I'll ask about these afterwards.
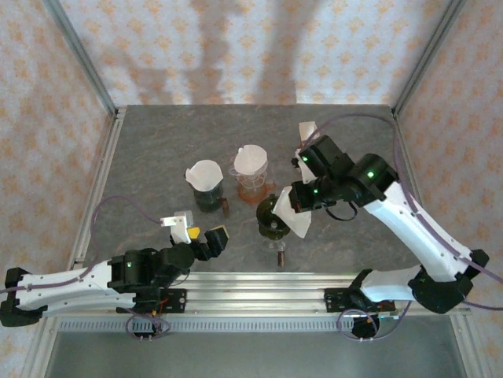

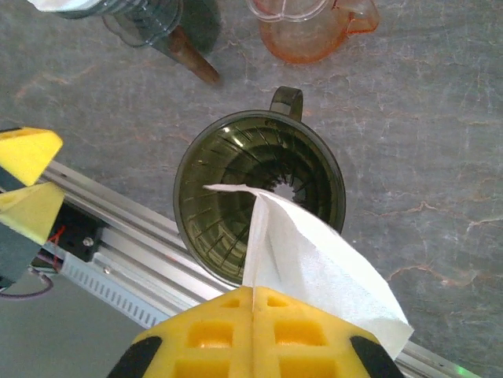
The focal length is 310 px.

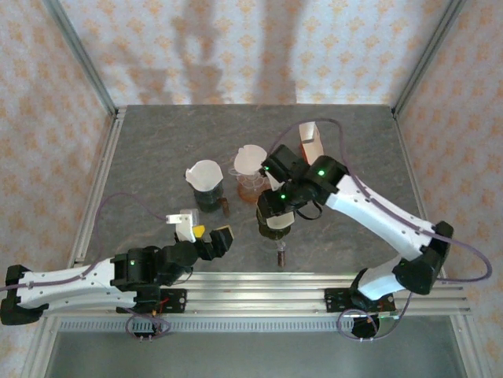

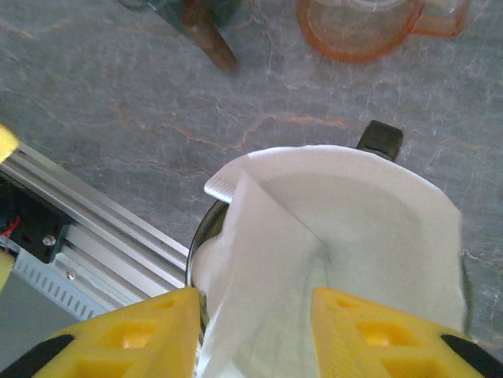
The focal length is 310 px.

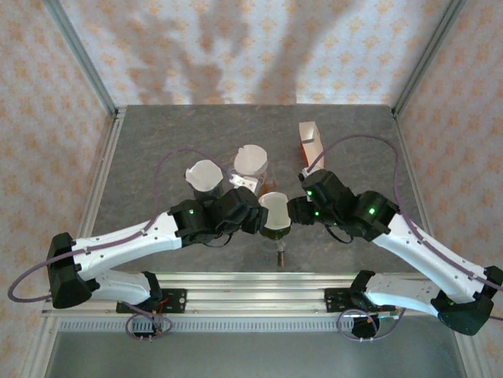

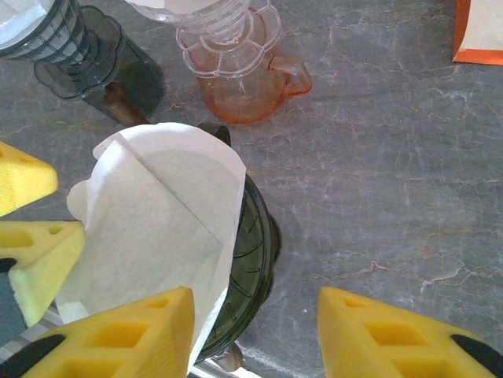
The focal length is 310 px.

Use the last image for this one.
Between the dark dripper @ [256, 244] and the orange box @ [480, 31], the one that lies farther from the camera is the orange box.
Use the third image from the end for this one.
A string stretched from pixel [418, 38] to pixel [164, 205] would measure 29.3 cm.
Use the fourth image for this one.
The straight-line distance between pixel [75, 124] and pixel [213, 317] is 35.0 cm.
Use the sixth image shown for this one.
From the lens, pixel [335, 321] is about 7.4 cm away.
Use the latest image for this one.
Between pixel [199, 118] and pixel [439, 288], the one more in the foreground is pixel [439, 288].
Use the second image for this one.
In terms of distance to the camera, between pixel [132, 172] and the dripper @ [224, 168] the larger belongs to pixel [132, 172].
